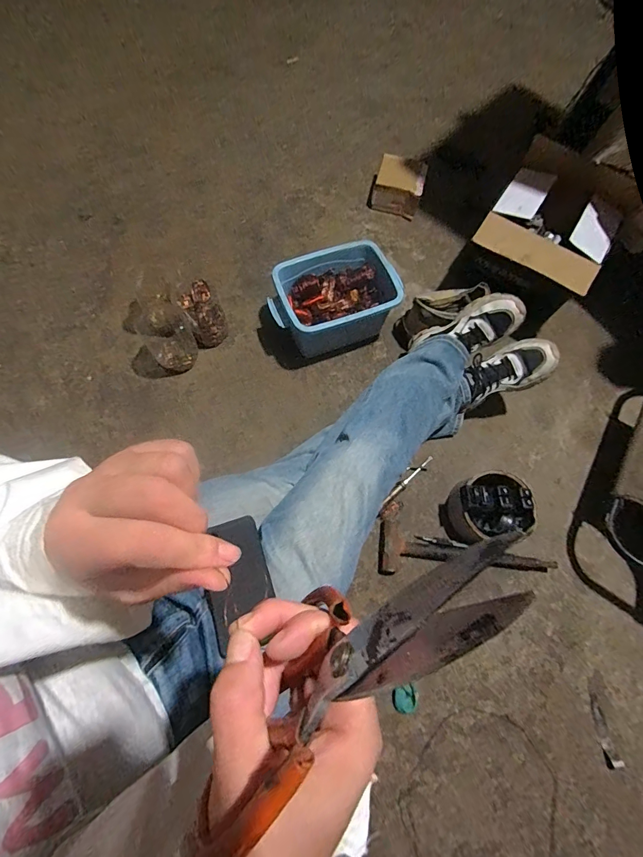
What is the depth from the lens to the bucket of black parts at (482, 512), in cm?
75.6
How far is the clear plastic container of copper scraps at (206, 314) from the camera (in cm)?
92.4
